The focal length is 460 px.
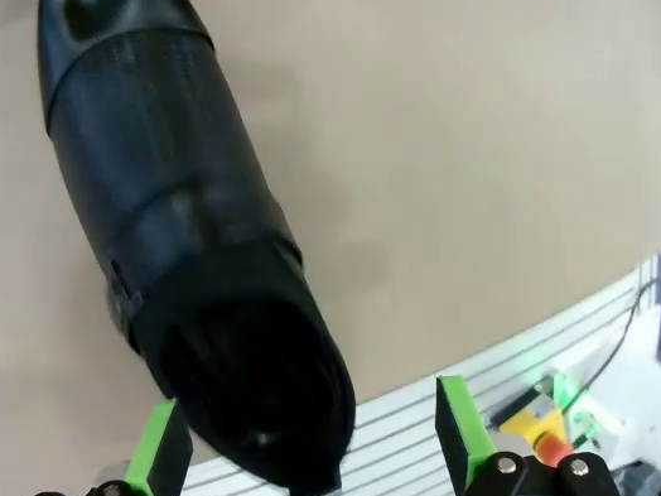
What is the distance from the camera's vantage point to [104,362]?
0.231 meters

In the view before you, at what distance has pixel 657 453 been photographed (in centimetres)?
42.2

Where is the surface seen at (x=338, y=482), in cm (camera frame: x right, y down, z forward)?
(0.4, 9.7, 17.3)

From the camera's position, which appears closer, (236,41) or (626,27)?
(236,41)

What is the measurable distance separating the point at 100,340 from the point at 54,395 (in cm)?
5.0

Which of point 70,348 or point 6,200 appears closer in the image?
point 6,200

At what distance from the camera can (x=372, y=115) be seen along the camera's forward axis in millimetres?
245

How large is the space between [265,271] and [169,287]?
0.102 ft

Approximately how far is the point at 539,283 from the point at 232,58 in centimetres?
25.4

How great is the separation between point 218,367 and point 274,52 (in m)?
0.157

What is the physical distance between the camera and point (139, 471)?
0.339ft

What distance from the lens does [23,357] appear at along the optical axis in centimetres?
21.5

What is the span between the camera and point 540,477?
0.098m

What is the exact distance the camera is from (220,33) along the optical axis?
210 millimetres

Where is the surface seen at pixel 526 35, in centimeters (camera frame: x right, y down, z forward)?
(13.0, -14.0, 26.2)

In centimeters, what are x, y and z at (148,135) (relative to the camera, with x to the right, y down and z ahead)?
(-6.5, -4.1, 15.3)

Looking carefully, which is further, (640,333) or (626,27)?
(640,333)

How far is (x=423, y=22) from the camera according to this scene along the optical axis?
240 millimetres

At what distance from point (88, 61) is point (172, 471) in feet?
0.510

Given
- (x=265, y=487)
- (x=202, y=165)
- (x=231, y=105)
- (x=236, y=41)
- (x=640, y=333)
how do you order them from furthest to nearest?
(x=640, y=333) > (x=265, y=487) > (x=236, y=41) > (x=231, y=105) > (x=202, y=165)

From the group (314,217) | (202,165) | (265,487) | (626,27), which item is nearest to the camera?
(202,165)

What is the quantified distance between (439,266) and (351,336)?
70 mm

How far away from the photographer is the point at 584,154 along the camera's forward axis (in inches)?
11.74
